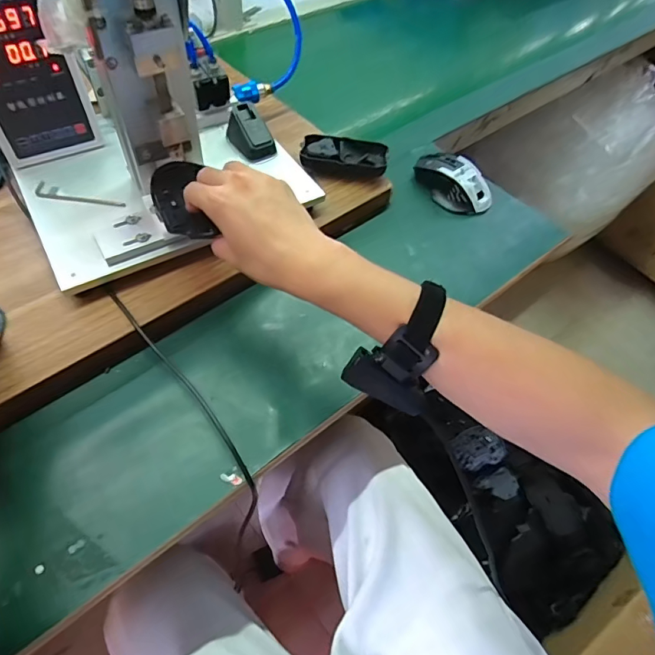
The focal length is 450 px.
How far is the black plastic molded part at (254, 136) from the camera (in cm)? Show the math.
Endpoints: (233, 104), (268, 158)
Physical span: about 7.9 cm
Span in the image = sqrt((268 - 233)^2 + (158 - 104)^2) = 64 px
Depth = focal length * physical span / span in the image = 450 * 7.9 / 64 = 55.5 cm
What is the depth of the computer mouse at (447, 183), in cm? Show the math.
Endpoints: (428, 154), (481, 214)
Physical span: about 10.8 cm
Span in the image = sqrt((481 - 428)^2 + (214 - 154)^2) = 80 px
Depth = focal length * physical span / span in the image = 450 * 10.8 / 80 = 60.8 cm
